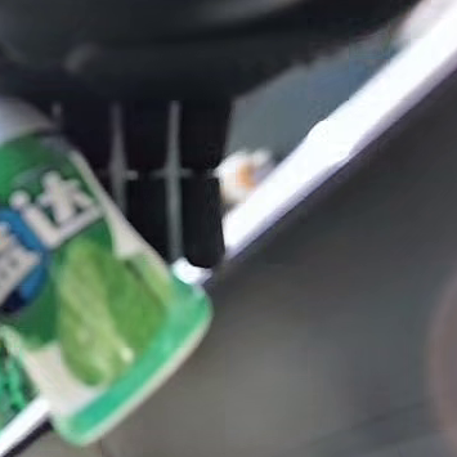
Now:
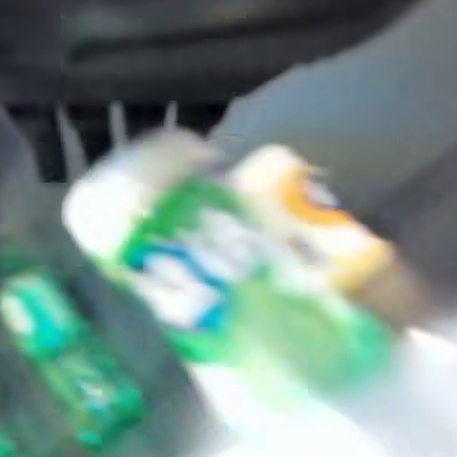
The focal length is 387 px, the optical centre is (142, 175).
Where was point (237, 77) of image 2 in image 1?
on the gripper
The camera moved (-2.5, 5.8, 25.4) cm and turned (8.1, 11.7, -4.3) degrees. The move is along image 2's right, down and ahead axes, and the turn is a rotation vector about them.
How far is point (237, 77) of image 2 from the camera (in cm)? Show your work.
Same point in image 1: it moves with the camera, so can't triangulate
Estimated depth ≈ 6.6 cm
